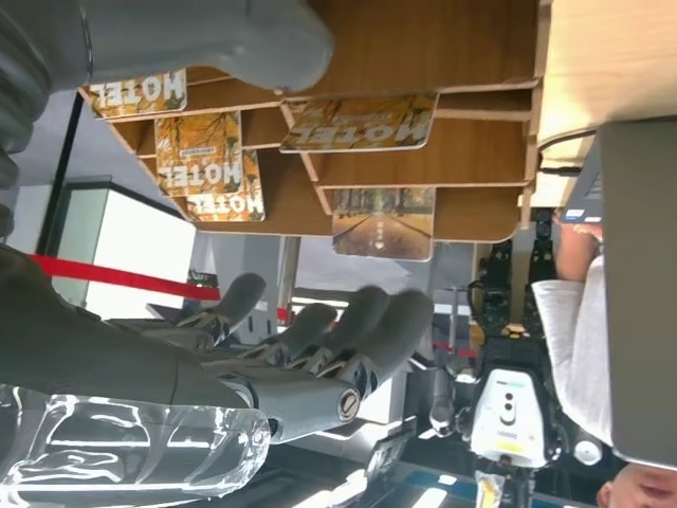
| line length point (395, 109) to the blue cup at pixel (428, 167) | Blue cup not visible. |
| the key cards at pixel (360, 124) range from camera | 17.1 centimeters. |
